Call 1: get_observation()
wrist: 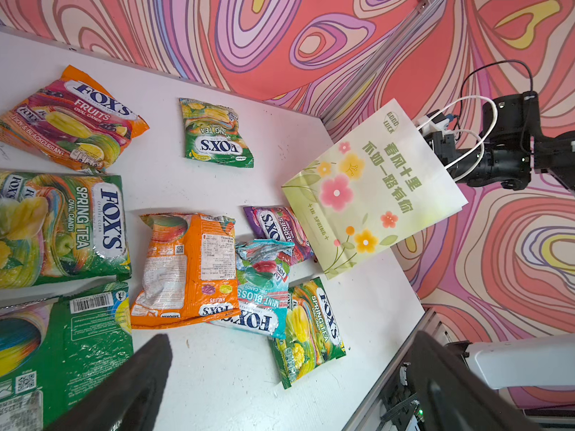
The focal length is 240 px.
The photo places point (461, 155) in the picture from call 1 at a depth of 15.9 inches.
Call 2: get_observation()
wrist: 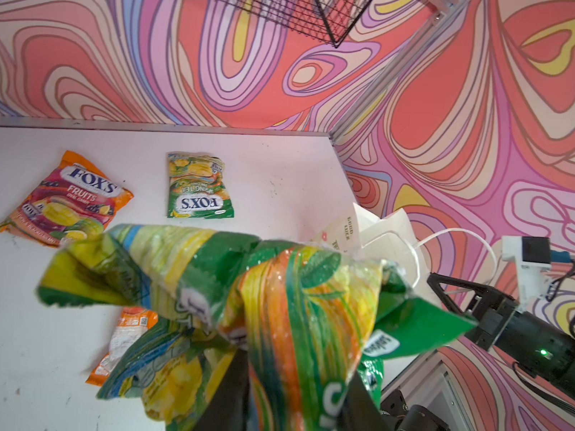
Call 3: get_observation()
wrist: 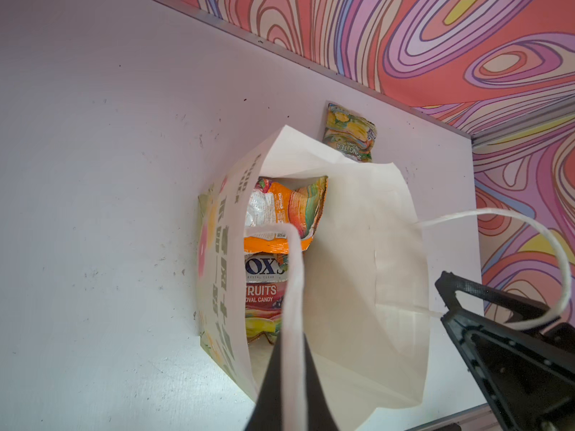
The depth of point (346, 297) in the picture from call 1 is 21.5 inches.
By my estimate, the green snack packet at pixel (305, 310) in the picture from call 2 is 2.6 inches from the camera.
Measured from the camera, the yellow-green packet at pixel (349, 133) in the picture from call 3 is 19.6 inches away.
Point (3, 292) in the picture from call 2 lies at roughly 13.8 inches from the camera.
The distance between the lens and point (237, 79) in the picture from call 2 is 22.6 inches.
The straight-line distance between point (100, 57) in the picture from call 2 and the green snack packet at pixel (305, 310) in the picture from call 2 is 22.7 inches.
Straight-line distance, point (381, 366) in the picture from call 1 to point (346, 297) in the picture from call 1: 5.7 inches.
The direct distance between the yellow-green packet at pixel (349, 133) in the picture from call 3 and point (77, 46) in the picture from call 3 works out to 18.3 inches.
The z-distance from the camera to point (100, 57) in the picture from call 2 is 16.9 inches.
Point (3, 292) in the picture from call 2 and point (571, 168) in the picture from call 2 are 38.8 inches apart.
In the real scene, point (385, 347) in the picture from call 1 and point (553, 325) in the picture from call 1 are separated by 16.7 inches, point to point.
